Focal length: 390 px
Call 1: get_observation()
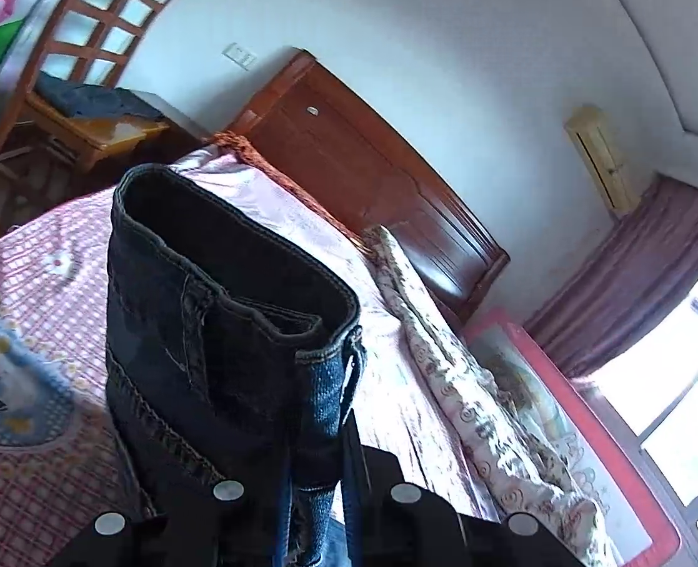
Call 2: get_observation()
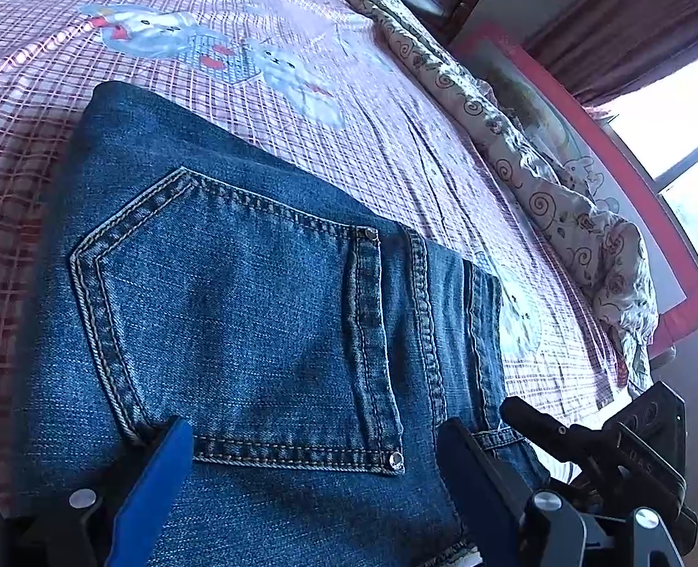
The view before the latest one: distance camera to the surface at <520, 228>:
2.17 m
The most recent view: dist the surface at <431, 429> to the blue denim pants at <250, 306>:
0.10 m
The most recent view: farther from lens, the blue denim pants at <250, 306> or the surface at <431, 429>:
the surface at <431, 429>
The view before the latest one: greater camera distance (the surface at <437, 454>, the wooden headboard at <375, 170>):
the wooden headboard at <375, 170>
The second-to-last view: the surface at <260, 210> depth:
1.07 m
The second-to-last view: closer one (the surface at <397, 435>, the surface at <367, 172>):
the surface at <397, 435>
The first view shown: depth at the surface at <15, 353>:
0.20 m
